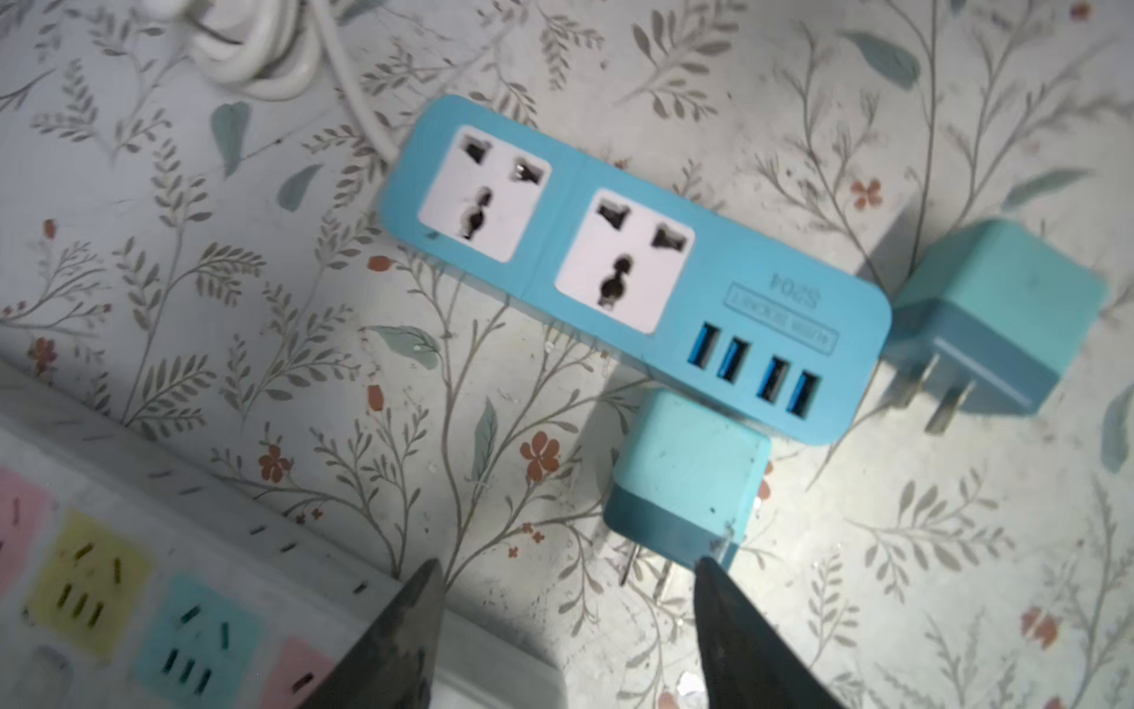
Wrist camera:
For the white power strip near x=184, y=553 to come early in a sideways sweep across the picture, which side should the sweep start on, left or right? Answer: left
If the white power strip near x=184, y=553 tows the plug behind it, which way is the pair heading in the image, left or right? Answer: left
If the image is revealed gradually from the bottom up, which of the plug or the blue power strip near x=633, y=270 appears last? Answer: the blue power strip
